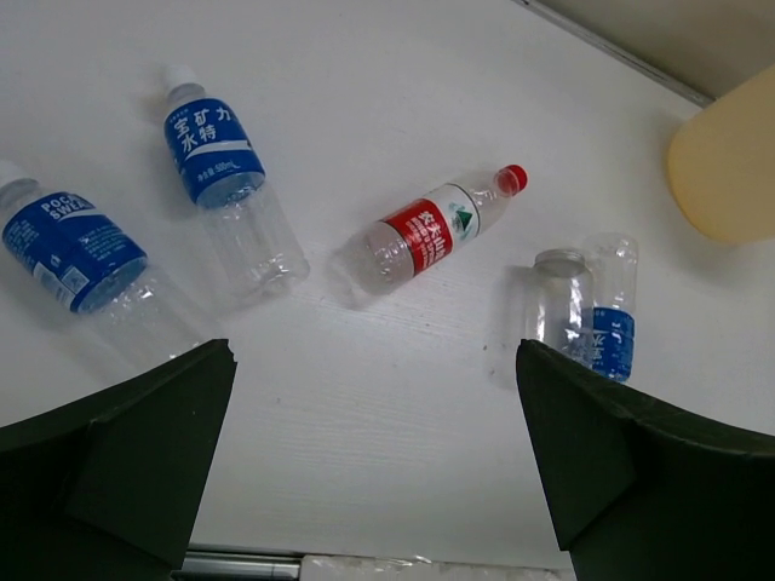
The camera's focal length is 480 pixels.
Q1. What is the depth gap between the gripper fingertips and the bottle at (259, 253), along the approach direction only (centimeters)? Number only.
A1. 21.7

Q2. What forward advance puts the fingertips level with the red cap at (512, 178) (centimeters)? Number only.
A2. 33.9

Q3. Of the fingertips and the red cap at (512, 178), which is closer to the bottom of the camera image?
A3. the fingertips

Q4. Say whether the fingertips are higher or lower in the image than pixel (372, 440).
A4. higher

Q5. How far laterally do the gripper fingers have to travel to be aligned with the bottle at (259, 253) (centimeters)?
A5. left: 11.1

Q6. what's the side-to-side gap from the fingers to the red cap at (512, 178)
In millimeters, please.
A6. right: 139

